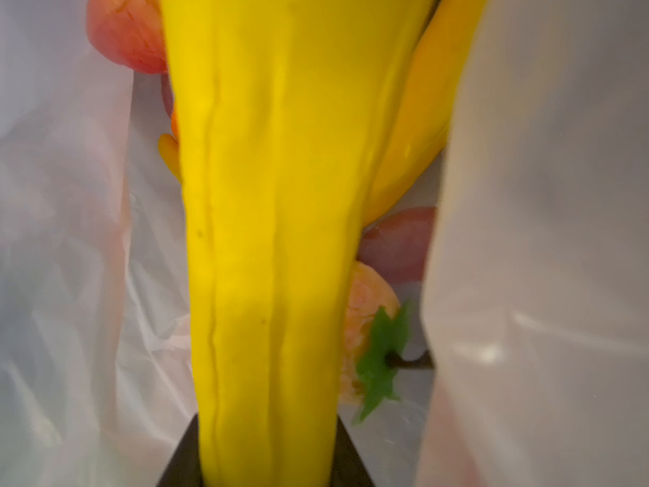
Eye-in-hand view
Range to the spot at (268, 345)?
About 6 cm
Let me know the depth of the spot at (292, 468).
About 7 cm
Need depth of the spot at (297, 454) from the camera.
About 7 cm
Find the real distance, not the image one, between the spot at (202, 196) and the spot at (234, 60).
About 2 cm
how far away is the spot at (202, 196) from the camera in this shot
About 5 cm
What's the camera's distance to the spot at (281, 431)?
About 6 cm
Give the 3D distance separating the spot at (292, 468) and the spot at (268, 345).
About 2 cm
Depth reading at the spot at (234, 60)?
About 5 cm
